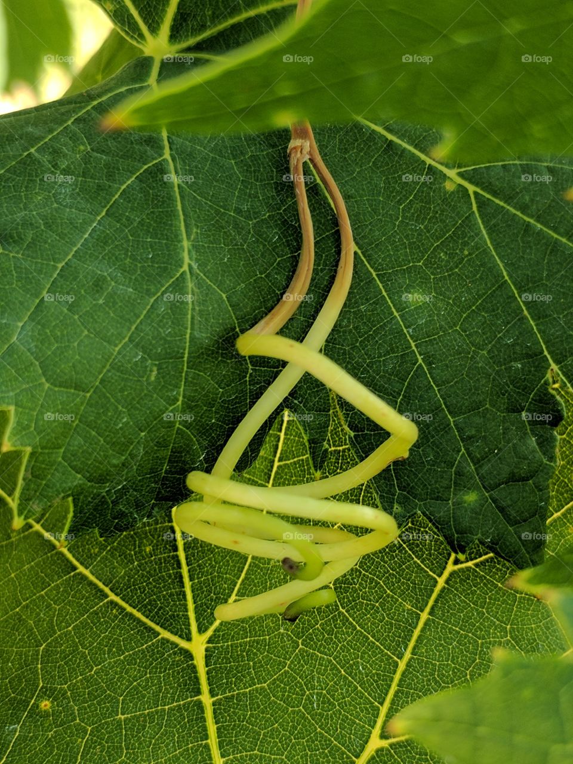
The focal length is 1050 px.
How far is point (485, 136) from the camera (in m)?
0.077
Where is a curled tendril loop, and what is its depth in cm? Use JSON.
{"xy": [296, 501], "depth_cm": 12.8}
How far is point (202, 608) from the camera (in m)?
0.170
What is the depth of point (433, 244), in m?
0.138
